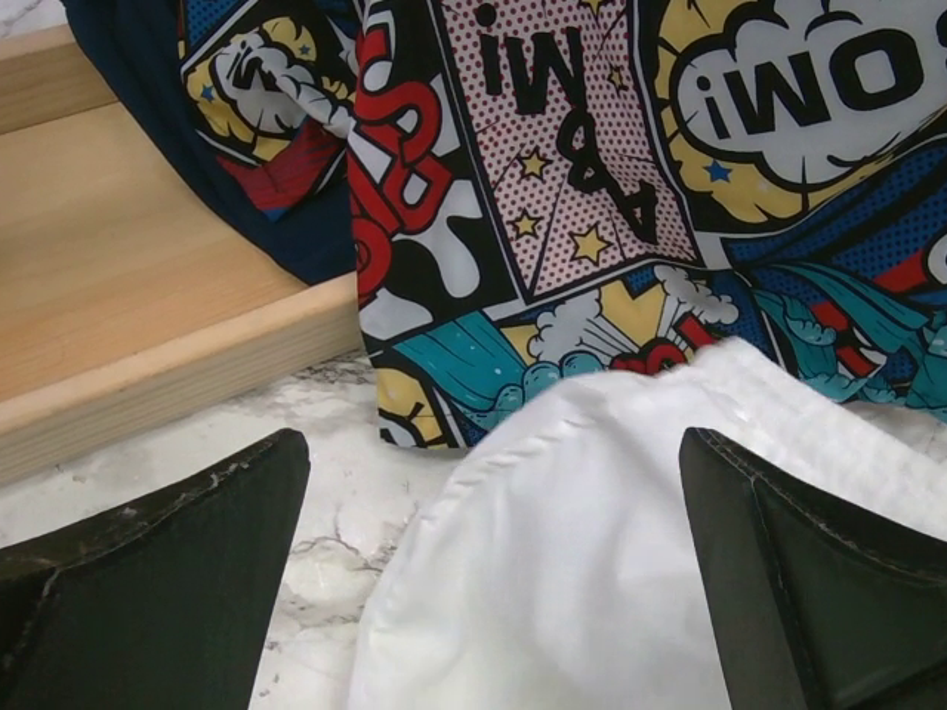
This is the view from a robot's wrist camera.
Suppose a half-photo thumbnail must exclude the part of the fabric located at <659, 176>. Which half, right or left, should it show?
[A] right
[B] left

B

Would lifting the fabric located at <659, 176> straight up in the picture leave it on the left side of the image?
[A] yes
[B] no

B

